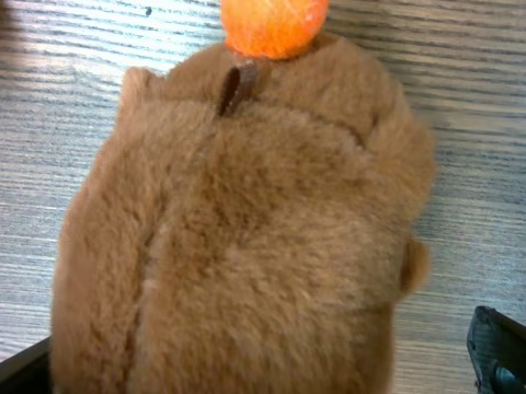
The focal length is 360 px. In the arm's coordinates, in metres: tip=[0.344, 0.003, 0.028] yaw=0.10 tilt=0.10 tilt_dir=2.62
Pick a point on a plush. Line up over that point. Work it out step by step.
Plush: at (242, 262)
Spot straight below the gripper: (308, 244)
Offset right in the picture ≈ -0.009 m
Offset up in the picture ≈ 0.032 m (measured in the arm's xy plane; from this camera angle, the point appears below the landing spot)
Picture right, in the arm's axes = (cos(yaw), sin(yaw)) = (cos(0.10), sin(0.10)) = (0.995, 0.100)
Picture up, in the arm's axes = (-sin(yaw), cos(yaw)) = (-0.100, 0.995)
Move = offset right × picture right + offset up × picture up = -0.009 × (0.995, 0.100) + 0.032 × (-0.100, 0.995) = (-0.012, 0.031) m
New position = tip + move = (0.344, 0.003) + (-0.012, 0.031) = (0.332, 0.034) m
Distance to move = √((-0.012)² + 0.031²) = 0.033 m
Lined up to begin with (within 0.02 m)? 0.033 ≥ 0.02, so no
